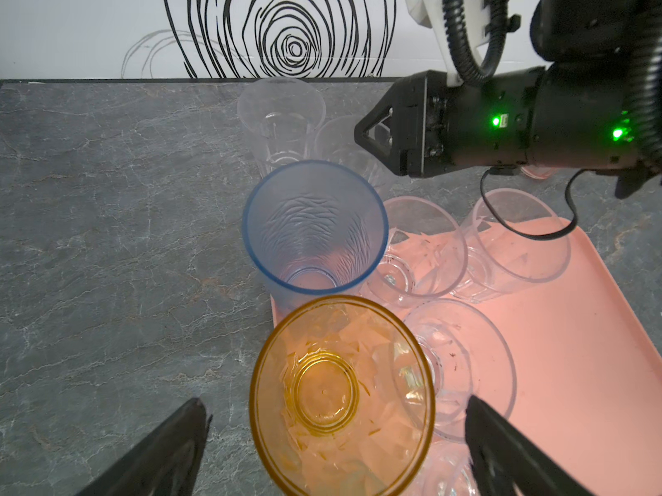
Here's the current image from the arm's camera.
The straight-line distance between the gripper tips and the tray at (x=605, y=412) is 0.33 m.
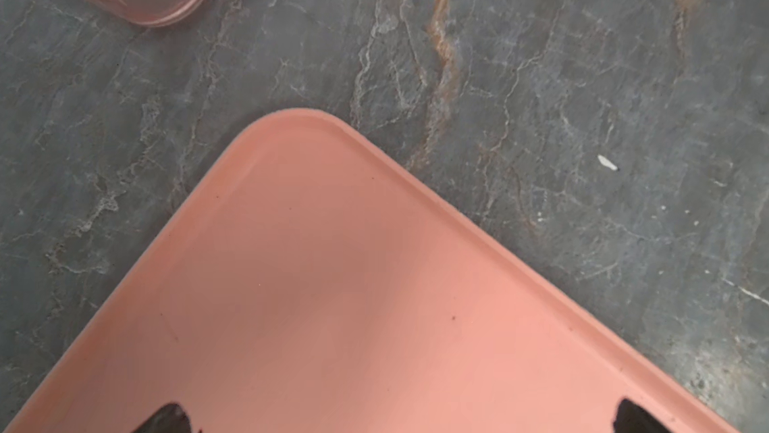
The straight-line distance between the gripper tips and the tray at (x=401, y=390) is 0.09 m.
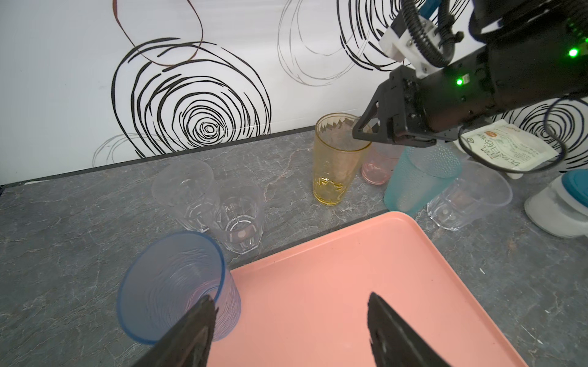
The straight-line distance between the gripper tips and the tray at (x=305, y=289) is 0.22 m.
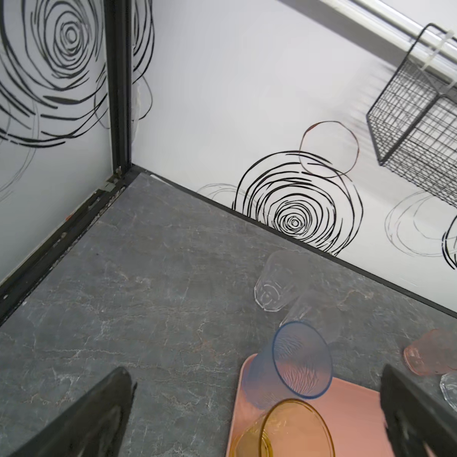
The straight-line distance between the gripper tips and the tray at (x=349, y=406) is 0.44 m.
